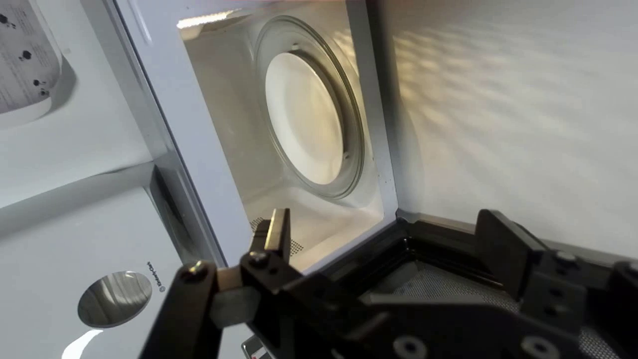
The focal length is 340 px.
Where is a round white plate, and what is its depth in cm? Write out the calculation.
Position in the image: (302, 107)
Edge pixels: (277, 54), (332, 181)
Apparent size = √((332 − 277)² + (181 − 54)²) = 138 px
Physical size ≈ 19.7 cm
Distance from the camera = focal length × physical size ÷ apparent size = 340 × 19.7 ÷ 138 = 48.5 cm
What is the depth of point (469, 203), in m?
0.38
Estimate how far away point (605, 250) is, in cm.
28.6
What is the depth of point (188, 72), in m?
0.28
